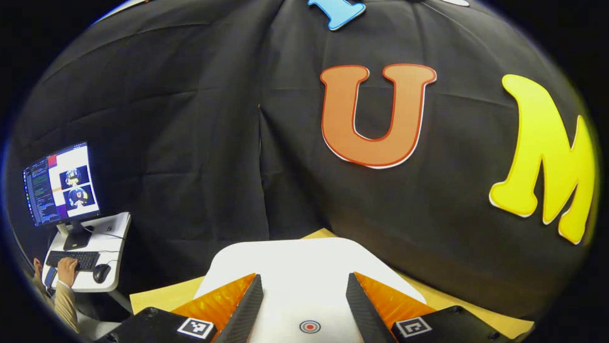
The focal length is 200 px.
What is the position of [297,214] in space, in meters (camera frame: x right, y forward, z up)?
(-0.026, 0.762, -0.190)

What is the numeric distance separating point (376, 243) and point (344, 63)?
1.950 feet

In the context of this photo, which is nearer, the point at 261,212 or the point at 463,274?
the point at 463,274

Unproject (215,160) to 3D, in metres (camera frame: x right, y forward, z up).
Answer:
(-0.340, 0.714, 0.055)

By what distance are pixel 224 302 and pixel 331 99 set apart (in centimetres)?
57.0

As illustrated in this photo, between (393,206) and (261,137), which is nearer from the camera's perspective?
(393,206)

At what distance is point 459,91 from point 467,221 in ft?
1.029

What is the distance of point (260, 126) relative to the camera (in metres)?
0.736

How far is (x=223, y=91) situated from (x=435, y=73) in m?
0.667

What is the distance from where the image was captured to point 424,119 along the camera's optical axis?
361mm

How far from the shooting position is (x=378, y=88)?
43.0 centimetres

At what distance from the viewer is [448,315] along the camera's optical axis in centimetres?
4.9

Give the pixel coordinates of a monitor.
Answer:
(61, 182)

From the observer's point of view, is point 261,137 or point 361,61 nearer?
point 361,61

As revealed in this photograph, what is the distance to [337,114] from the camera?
0.533 metres

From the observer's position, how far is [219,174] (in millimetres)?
735

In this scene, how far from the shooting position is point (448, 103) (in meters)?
0.310

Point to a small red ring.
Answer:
[310, 326]

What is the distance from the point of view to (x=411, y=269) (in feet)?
1.429
